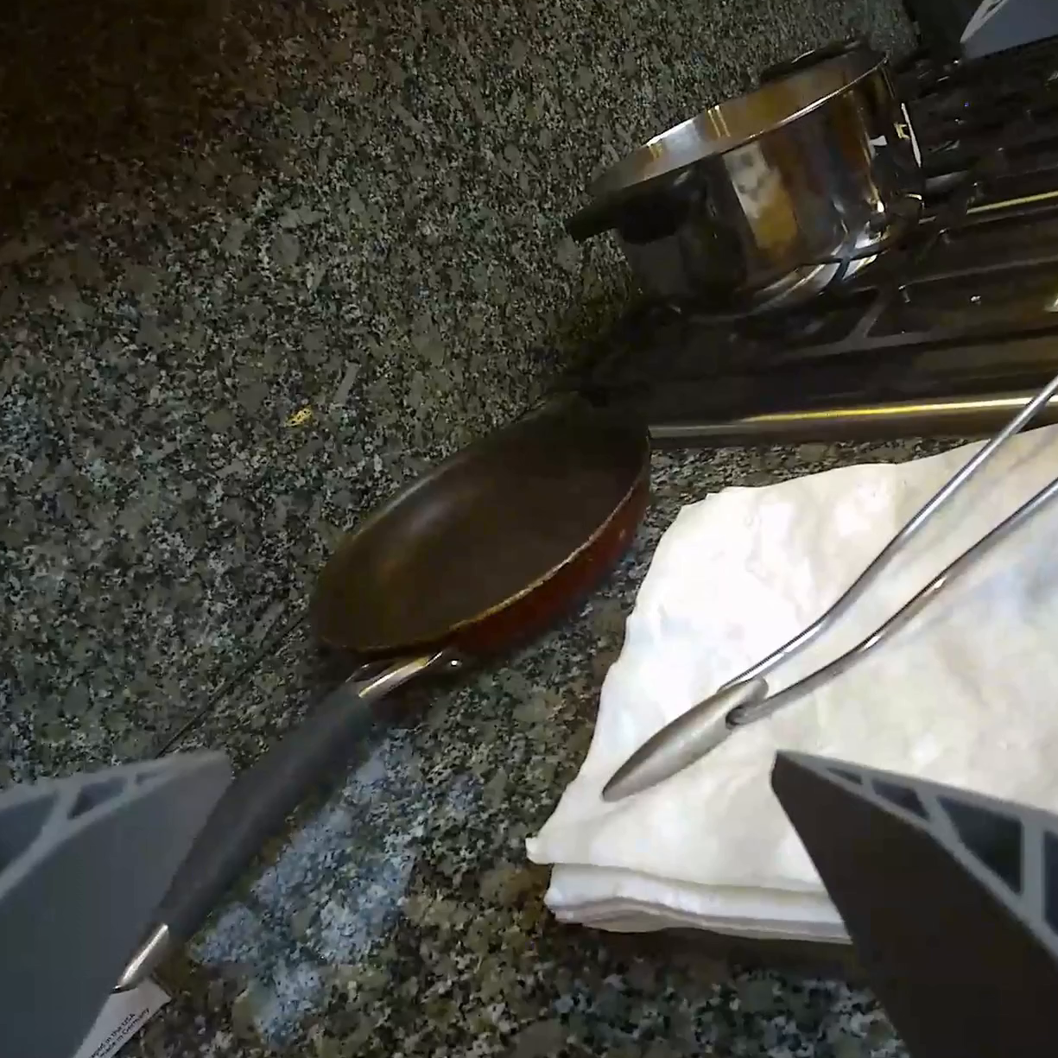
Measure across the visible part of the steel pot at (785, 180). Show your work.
Physical size ≈ 18.1 cm
Edges: (631, 266), (908, 122)
Size in pixels = sqrt((908 - 631)^2 + (266 - 122)^2) = 312 px
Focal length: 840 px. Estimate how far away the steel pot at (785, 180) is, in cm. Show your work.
Distance from the camera = focal length * physical size / size in pixels = 840 * 18.1 / 312 = 48.7 cm
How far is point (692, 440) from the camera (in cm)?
49.1
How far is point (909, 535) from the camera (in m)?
0.250
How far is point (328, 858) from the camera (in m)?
0.347
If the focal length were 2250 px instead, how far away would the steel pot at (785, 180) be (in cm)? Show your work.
Distance from the camera = focal length * physical size / size in pixels = 2250 * 18.1 / 312 = 130.5 cm
